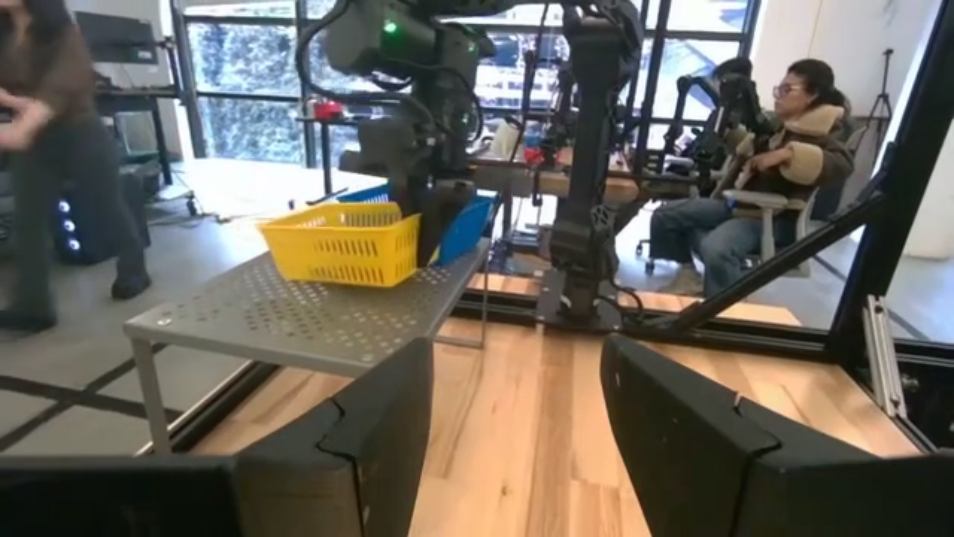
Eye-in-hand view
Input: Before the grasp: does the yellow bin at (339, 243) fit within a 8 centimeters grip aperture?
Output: no
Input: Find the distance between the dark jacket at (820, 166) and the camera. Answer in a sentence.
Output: In this image, the depth of the dark jacket at (820, 166) is roughly 194.2 centimeters.
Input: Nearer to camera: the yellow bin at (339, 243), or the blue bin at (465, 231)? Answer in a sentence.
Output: When the yellow bin at (339, 243) and the blue bin at (465, 231) are compared by distance to the camera, the closer is the yellow bin.
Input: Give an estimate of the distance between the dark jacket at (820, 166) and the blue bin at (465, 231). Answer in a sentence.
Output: In the real scene, the dark jacket at (820, 166) and the blue bin at (465, 231) are separated by 202.6 centimeters, point to point.
